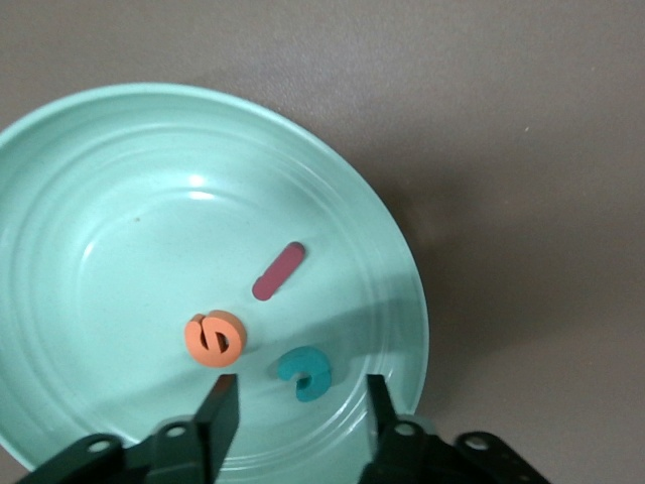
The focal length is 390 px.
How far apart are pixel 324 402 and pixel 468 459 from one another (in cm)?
8.8

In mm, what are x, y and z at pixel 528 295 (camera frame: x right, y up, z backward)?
(88, -21, -168)

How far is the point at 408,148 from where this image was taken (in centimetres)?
15.4

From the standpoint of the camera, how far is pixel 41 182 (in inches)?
6.07

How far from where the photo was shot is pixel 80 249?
0.167 metres

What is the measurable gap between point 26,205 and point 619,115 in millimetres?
236

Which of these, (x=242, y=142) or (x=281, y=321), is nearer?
(x=242, y=142)

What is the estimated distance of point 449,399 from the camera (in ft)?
0.603

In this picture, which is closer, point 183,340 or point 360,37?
point 360,37

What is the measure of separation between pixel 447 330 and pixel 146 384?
0.465 feet

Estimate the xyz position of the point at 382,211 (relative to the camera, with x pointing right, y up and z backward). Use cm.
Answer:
(2.0, 1.2, -13.7)

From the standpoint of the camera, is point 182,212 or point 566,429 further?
point 566,429

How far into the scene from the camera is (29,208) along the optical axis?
0.521 ft

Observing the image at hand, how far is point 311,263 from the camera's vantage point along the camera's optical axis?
161 millimetres

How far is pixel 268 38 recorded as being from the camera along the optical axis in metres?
0.146

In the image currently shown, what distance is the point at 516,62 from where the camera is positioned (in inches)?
5.68

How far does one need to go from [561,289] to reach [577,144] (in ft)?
0.199

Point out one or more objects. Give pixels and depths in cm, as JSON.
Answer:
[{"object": "round pale mint-green plate", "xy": [90, 161], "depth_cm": 15.2}]
